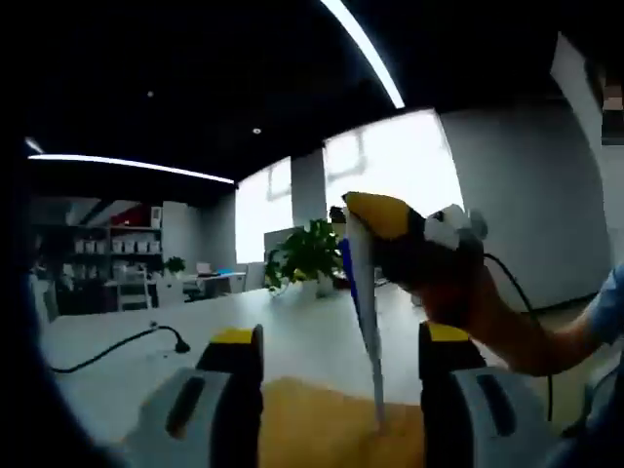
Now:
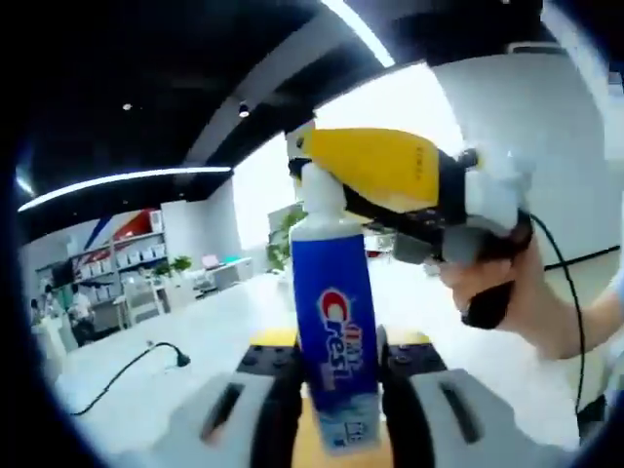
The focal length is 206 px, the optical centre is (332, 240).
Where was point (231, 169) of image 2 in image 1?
[235, 182]
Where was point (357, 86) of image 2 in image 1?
[367, 125]
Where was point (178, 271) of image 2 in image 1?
[172, 271]
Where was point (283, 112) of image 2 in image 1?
[293, 138]
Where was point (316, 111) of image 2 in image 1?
[325, 142]
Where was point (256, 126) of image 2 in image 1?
[266, 147]
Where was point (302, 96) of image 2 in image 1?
[314, 126]
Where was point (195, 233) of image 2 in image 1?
[190, 239]
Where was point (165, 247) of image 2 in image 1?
[160, 244]
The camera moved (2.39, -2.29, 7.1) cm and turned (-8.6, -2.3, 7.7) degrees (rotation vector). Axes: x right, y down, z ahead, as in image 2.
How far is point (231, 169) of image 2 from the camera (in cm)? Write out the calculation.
In image 1: (235, 182)
Lens distortion: too large to triangulate
Depth by eye ≈ 398.7 cm
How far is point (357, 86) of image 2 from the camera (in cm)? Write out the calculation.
In image 1: (367, 125)
Lens distortion: too large to triangulate
Depth by eye ≈ 222.3 cm
